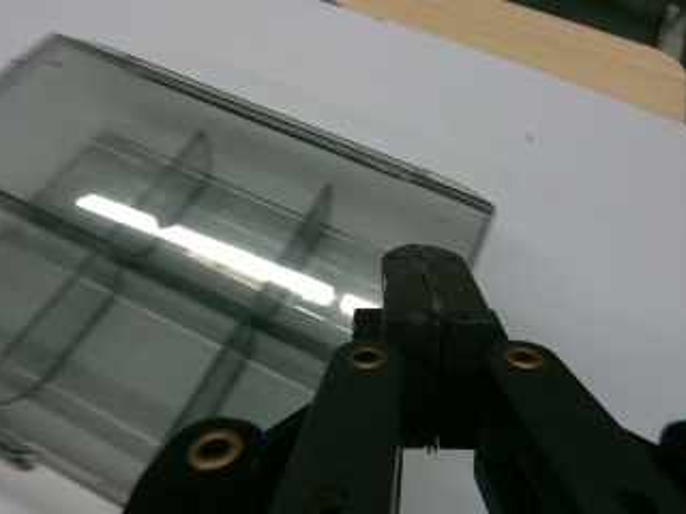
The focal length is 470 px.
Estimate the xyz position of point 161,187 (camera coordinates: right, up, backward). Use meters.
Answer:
(-0.081, 0.031, -0.217)

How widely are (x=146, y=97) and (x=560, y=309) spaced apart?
0.224 meters

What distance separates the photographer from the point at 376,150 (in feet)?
0.751

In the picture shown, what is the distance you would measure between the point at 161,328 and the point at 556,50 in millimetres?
298

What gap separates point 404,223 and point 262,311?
7.3 cm

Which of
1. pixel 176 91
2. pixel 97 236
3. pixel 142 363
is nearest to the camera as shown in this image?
pixel 142 363

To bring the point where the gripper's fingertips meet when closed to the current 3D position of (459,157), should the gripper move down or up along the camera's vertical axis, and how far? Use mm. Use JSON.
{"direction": "up", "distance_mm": 56}

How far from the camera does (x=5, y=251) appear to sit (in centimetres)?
20.0

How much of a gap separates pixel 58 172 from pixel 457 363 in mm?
213

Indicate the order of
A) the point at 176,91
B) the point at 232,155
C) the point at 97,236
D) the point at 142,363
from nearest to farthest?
the point at 142,363 → the point at 97,236 → the point at 232,155 → the point at 176,91

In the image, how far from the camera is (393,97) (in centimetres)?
24.6

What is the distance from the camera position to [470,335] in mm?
77

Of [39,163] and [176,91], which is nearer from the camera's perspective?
[39,163]

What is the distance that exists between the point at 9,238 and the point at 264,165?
4.29 inches

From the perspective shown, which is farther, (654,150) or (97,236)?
(654,150)

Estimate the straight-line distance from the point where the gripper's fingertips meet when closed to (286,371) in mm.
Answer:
84

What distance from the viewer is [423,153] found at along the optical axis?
0.751 ft

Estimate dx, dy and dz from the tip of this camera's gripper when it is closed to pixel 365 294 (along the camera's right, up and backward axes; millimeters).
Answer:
(-8, -9, -80)

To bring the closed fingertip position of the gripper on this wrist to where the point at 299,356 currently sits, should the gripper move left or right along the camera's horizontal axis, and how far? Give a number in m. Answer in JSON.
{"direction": "left", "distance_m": 0.034}

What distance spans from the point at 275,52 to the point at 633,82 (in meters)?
0.232

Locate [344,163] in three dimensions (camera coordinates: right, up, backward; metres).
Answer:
(0.001, 0.045, -0.225)

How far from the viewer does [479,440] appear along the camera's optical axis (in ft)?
0.253

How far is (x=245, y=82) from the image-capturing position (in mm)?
250

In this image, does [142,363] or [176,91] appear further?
[176,91]

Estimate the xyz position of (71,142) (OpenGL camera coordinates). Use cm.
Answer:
(-12.7, 5.4, -22.9)

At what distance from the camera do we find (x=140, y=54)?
0.260m

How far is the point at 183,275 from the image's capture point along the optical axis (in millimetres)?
196
